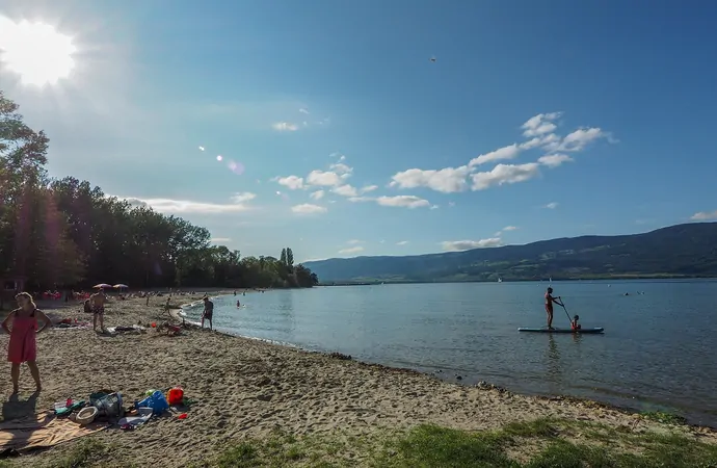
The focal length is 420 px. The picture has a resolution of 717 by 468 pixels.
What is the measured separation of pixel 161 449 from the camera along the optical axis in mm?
7102

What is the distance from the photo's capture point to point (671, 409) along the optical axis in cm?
1234

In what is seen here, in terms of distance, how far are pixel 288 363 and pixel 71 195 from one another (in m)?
82.7

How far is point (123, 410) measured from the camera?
8.80 meters

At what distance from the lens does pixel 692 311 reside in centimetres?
4612

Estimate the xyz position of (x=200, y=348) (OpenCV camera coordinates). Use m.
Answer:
(-7.17, 5.20, 19.00)

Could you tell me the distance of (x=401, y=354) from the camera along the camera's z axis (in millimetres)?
22625

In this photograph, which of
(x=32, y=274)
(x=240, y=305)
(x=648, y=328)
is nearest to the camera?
(x=648, y=328)

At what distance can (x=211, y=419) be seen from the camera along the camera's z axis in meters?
8.84

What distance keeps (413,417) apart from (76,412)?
7046mm

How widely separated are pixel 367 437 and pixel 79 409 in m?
6.04

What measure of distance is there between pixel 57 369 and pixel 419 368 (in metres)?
13.4

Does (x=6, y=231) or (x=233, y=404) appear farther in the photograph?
(x=6, y=231)

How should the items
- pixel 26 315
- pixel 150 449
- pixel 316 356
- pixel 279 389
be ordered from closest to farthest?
pixel 150 449
pixel 26 315
pixel 279 389
pixel 316 356

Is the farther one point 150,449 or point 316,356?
point 316,356

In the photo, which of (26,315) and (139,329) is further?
(139,329)

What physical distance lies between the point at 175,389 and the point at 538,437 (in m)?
8.05

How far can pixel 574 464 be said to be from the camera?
635 cm

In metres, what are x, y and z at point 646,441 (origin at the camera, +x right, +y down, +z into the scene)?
(5.53, 3.97, 8.05)

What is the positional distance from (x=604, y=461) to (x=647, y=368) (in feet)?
47.2

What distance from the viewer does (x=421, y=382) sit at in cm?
1423

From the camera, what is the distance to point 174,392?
9.91 metres

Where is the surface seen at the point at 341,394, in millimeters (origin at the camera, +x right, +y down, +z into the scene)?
(-474, 4436, 11602)
